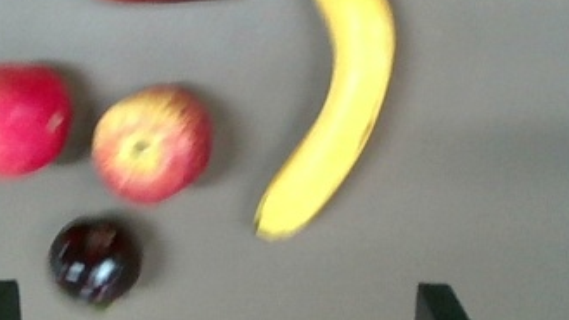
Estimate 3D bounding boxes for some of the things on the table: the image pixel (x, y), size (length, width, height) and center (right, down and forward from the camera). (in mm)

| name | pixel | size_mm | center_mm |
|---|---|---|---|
| red apple | [156, 140] | [69, 64, 65] | [-78, -15, 434] |
| dark purple plum | [95, 262] | [57, 50, 53] | [-121, 60, 465] |

